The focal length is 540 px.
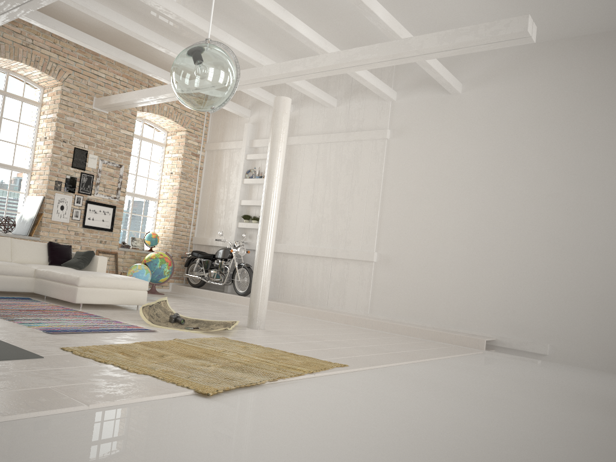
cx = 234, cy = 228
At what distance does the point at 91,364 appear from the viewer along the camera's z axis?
146 inches

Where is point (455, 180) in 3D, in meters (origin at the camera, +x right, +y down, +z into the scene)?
(3.65, -0.78, 8.85)

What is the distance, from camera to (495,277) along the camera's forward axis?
826 cm

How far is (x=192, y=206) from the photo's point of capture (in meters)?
12.6

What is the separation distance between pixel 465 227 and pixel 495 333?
5.62ft

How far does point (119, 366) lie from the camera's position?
376cm

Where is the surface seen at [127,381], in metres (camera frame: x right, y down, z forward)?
(-0.67, 0.96, 3.36)

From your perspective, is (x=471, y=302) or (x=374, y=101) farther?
(x=374, y=101)

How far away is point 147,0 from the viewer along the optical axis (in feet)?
23.1

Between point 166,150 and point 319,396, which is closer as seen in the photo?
point 319,396

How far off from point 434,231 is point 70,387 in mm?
7354

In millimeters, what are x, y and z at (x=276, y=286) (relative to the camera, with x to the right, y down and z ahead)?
(863, 1178, 10934)

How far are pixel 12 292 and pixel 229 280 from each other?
4.72m

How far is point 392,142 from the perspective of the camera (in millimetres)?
9680

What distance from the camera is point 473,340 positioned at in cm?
780

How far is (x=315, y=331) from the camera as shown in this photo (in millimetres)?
7576

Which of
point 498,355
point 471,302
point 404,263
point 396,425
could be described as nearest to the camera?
point 396,425

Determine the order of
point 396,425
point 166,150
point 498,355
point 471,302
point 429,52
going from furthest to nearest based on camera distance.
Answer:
1. point 166,150
2. point 471,302
3. point 498,355
4. point 429,52
5. point 396,425

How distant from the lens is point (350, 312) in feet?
31.9

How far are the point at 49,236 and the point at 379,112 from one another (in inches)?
256

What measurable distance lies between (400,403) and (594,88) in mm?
6481

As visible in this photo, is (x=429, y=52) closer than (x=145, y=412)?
No

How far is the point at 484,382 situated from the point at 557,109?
4.95 meters
